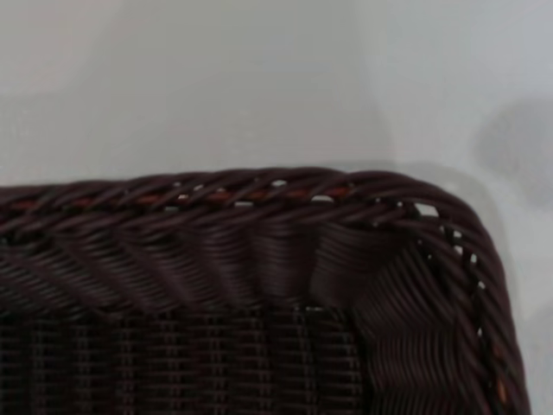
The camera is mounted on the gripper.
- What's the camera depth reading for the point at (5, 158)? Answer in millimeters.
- 279 millimetres
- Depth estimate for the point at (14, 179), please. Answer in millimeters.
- 279 millimetres
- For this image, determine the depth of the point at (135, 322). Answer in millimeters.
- 267 millimetres
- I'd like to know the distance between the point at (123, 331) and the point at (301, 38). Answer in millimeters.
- 179 millimetres
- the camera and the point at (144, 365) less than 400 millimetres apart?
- yes
